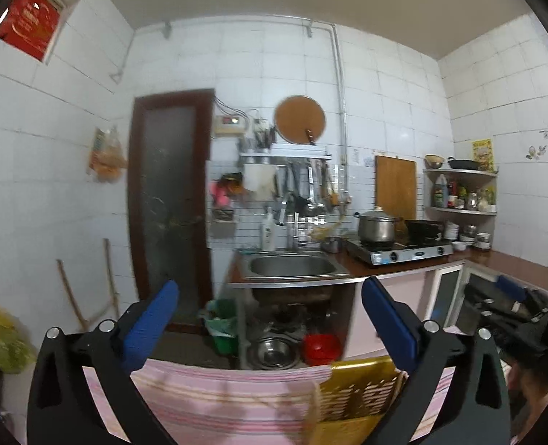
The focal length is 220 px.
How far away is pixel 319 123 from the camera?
145.0 cm

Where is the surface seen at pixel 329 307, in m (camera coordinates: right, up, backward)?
(0.346, -0.530, -1.290)

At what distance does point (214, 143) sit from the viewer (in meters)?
1.41

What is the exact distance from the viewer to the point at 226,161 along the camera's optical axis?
1.43 meters

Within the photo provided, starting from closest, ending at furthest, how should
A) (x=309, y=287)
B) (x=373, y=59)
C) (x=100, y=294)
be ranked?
1. (x=309, y=287)
2. (x=100, y=294)
3. (x=373, y=59)

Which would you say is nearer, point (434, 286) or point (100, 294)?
point (434, 286)

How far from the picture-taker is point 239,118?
1.38m

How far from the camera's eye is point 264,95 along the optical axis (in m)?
1.40

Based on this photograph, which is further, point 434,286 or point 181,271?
point 181,271

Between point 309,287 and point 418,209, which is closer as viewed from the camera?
point 309,287

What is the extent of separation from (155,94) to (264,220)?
1270mm

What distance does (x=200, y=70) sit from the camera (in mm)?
1324

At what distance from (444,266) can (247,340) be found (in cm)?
132.4

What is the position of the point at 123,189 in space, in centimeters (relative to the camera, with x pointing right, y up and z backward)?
(-112.7, 24.2, -138.5)

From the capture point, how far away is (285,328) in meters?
1.32

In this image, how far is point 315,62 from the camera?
4.604 feet

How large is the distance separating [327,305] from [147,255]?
132.9 cm

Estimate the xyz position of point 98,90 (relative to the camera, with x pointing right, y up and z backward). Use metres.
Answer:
(-1.307, 0.977, -1.055)

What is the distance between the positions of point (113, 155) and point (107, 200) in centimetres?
37.2

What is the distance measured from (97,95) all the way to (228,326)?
1860mm

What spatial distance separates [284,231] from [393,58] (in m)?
1.94

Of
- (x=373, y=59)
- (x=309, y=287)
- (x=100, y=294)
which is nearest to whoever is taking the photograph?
(x=309, y=287)

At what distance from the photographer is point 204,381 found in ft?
1.21
